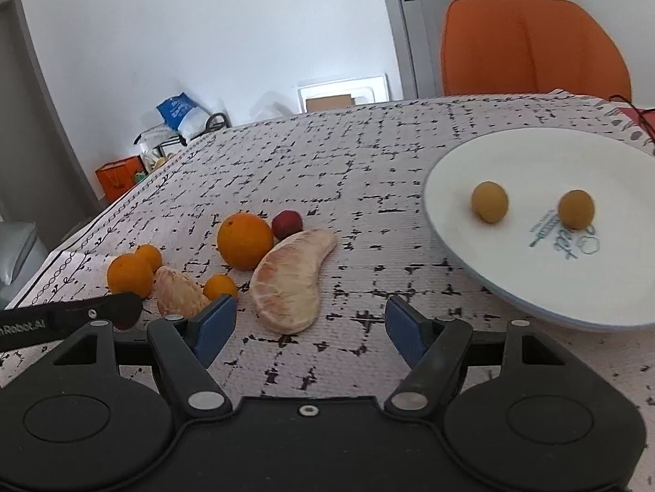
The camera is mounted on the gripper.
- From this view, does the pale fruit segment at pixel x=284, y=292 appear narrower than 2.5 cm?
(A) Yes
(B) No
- B
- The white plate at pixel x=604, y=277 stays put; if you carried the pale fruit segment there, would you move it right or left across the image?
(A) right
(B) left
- A
